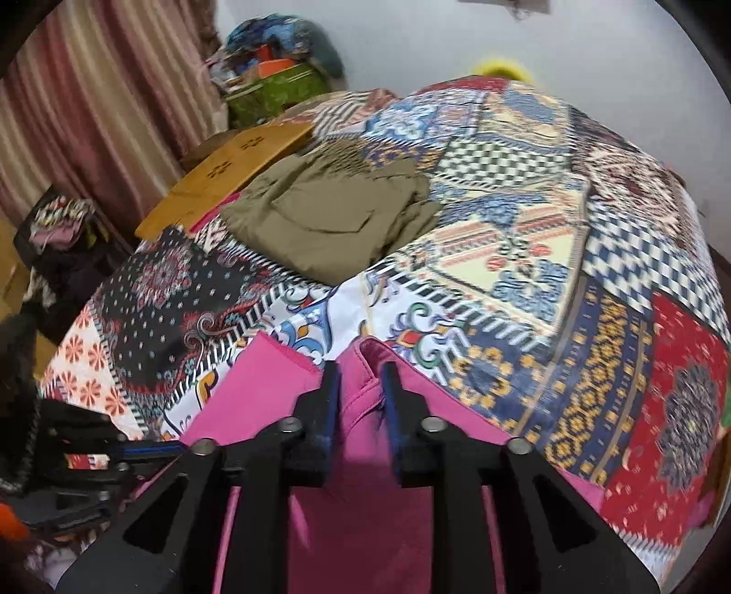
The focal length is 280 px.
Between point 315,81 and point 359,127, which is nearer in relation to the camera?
point 359,127

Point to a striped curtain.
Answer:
(92, 114)

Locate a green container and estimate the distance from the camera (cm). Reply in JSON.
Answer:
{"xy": [278, 91], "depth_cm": 109.3}

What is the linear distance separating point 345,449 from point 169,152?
5.539 ft

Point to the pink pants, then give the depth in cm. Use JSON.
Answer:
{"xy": [365, 457], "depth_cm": 9.2}

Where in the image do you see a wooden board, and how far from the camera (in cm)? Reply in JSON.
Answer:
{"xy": [223, 182], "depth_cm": 57.1}

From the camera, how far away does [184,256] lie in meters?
0.278

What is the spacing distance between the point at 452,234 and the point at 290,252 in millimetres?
156

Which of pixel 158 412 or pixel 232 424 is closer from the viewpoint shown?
pixel 232 424

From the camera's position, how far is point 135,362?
224mm

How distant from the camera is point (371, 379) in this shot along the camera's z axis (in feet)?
0.352

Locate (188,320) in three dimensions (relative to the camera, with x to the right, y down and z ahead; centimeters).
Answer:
(-15.9, 1.6, 23.3)

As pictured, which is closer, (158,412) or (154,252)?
(158,412)

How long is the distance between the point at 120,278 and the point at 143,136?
136.8 centimetres

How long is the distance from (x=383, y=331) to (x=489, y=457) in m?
0.142

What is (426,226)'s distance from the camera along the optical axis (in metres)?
0.284

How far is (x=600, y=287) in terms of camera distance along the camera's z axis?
157 millimetres

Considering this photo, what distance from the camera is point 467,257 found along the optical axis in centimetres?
20.4

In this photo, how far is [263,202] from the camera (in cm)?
30.8

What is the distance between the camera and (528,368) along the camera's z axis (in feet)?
0.513

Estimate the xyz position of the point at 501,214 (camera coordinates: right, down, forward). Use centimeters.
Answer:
(11.8, -7.2, 20.3)
